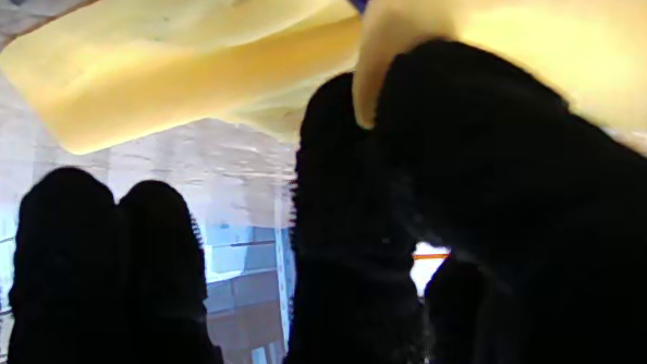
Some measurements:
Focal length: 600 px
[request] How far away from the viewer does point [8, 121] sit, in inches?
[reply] 8.0 in
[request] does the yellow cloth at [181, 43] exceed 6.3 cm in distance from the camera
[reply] yes
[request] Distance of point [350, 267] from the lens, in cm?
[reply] 11.0 cm
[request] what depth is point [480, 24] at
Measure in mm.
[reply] 106 mm
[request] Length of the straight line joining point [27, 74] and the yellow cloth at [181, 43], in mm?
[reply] 45 mm
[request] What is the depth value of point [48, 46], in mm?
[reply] 136 mm
